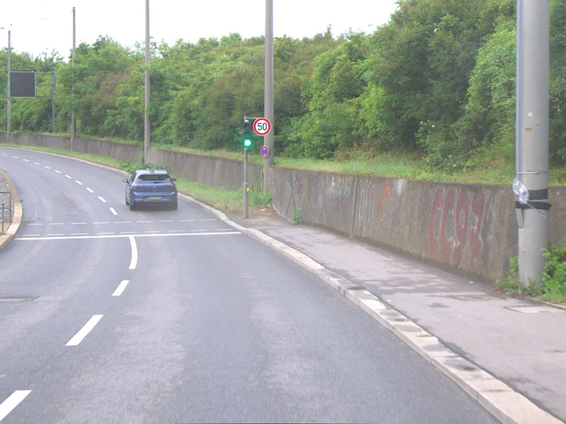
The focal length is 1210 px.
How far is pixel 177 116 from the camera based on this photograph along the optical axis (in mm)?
71005

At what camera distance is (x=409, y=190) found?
24.2 metres

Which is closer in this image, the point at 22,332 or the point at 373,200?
the point at 22,332

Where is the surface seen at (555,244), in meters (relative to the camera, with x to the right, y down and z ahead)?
(3.44, 0.41, 15.36)

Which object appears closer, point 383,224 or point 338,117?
point 383,224

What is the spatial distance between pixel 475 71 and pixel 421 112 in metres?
2.40

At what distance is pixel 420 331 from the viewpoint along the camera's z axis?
11992 millimetres

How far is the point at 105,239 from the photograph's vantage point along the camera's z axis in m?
31.8

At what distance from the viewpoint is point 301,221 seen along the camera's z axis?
1403 inches

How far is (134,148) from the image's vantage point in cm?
7957

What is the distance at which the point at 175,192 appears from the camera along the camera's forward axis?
43.3 metres

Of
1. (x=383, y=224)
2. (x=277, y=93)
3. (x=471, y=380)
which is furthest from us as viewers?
(x=277, y=93)

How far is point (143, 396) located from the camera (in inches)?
348

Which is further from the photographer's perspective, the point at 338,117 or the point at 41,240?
the point at 338,117

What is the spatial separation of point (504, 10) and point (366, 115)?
9936 mm

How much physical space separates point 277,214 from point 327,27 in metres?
17.8

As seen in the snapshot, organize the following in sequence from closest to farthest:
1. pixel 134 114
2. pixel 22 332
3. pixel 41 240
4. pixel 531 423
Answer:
pixel 531 423 < pixel 22 332 < pixel 41 240 < pixel 134 114

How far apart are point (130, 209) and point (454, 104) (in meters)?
19.4

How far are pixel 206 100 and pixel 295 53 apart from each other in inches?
485

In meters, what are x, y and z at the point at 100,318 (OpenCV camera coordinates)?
(-2.19, 1.26, 14.50)

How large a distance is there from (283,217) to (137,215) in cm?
500

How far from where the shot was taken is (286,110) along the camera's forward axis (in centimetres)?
4770

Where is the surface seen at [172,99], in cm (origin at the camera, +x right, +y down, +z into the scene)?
(-652, -664, 7155)
